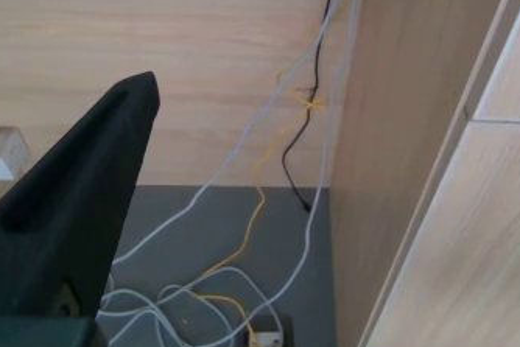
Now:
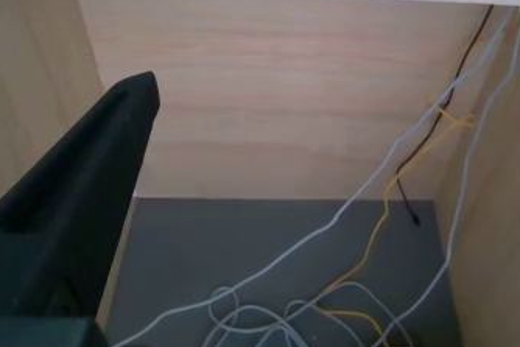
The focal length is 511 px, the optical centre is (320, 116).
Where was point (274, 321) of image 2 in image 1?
[145, 305]
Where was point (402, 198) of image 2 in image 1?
[295, 185]
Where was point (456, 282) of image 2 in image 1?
[335, 267]
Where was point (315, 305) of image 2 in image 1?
[190, 290]
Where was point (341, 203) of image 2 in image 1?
[234, 189]
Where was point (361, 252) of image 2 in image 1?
[246, 238]
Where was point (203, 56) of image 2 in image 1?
[56, 38]
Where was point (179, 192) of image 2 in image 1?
hidden
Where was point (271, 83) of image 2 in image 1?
[132, 65]
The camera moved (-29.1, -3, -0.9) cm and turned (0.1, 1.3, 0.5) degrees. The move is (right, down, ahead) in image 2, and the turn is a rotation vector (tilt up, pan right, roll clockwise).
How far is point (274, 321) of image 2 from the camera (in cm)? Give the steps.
In image 1: (145, 305)
Lens distortion: small
Without the rotation = (145, 305) rotated by (-0.1, -1.3, -0.5) degrees = (134, 309)
Shift in x = 134 - 274 = -140 px
Pixels from centre = 134 - 320 = -186 px
Depth = (focal length * move right - pixels from centre * move ahead) / shift = (511 * (-29.1) - (-186) * (-0.9)) / (-140) = (-14870.1 - 167.4) / (-140) = -15037.5 / (-140) = 107.4 cm
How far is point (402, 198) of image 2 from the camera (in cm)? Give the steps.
In image 1: (295, 185)
Lens distortion: small
Without the rotation = (295, 185) rotated by (-0.1, -1.3, -0.5) degrees = (284, 186)
Shift in x = 284 - 402 = -118 px
Pixels from centre = 284 - 320 = -36 px
Depth = (focal length * move right - pixels from centre * move ahead) / shift = (511 * (-29.1) - (-36) * (-0.9)) / (-118) = (-14870.1 - 32.4) / (-118) = -14902.5 / (-118) = 126.3 cm
